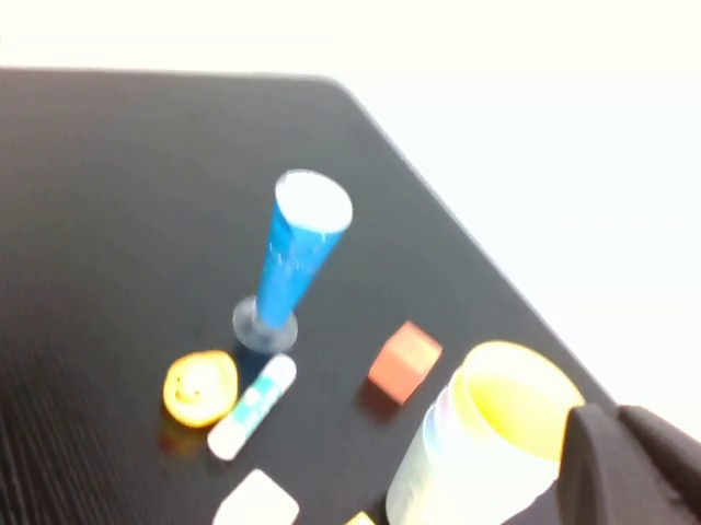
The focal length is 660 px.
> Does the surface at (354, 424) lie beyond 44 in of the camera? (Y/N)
N
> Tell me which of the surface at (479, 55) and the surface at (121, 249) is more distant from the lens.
surface at (479, 55)
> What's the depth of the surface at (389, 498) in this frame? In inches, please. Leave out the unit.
16
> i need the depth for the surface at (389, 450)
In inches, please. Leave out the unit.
18
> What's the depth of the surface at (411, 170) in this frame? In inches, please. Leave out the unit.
30
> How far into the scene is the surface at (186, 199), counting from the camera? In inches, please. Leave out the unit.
23
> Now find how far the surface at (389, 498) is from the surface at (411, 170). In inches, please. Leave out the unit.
17
